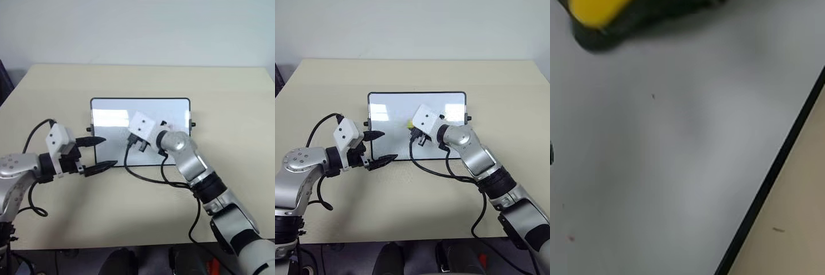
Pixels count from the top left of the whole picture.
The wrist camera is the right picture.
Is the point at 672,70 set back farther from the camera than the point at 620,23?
Yes

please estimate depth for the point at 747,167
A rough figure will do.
19 centimeters

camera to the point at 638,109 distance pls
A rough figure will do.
18 centimeters

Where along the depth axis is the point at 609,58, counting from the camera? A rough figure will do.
18 centimeters

